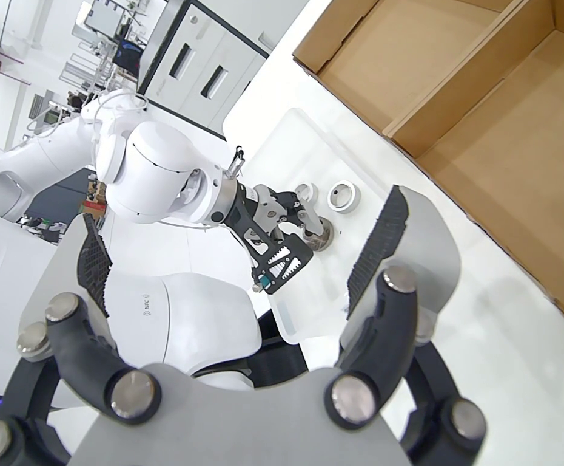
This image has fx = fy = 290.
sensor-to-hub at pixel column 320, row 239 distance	46 cm
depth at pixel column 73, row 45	427 cm
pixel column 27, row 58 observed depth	429 cm
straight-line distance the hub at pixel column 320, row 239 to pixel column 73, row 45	626 cm
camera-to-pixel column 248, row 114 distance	75 cm
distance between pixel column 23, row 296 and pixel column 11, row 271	4 cm
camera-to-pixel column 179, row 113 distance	97 cm
